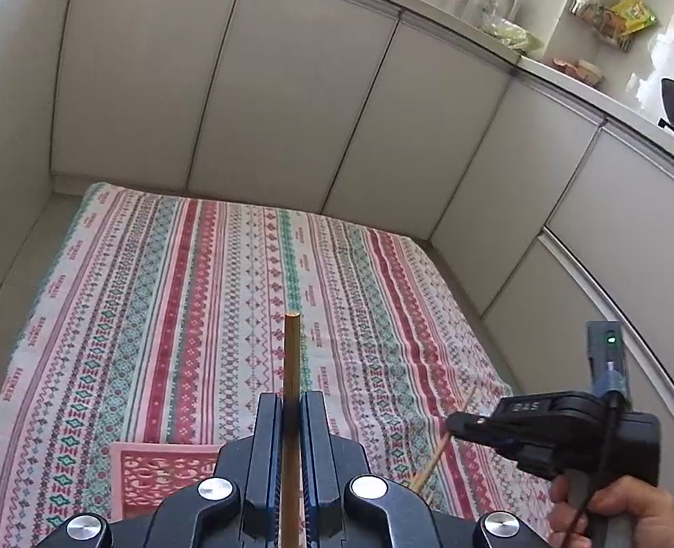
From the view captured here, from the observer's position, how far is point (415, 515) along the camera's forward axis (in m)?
0.069

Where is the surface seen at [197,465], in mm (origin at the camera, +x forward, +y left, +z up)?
(242, 86, -121)

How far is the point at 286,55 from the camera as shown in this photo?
0.962m

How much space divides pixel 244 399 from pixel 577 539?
32.3cm

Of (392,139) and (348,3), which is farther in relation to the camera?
(392,139)

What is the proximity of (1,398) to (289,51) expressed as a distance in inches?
38.06

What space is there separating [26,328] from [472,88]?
1.217 metres

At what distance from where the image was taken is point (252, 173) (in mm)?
1149

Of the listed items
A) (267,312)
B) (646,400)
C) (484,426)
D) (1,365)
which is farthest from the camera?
(646,400)

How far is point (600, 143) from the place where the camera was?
0.843 meters

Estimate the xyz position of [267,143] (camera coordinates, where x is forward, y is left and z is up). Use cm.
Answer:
(110.4, 18.2, 35.3)

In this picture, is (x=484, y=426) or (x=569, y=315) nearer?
(x=484, y=426)

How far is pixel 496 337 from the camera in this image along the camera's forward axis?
111.5 cm

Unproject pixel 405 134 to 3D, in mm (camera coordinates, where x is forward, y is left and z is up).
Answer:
(1186, -205, 402)

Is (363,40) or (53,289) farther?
(363,40)

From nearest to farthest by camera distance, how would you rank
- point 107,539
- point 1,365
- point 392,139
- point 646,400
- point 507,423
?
1. point 107,539
2. point 507,423
3. point 1,365
4. point 646,400
5. point 392,139

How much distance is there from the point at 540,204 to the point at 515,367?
42.5cm

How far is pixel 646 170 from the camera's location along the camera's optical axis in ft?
2.387

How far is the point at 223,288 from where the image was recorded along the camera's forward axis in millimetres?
518

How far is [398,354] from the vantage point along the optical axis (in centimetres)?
54.7

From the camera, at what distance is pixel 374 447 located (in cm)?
40.5

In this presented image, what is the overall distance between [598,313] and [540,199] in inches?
13.50

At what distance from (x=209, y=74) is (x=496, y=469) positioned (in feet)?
3.322
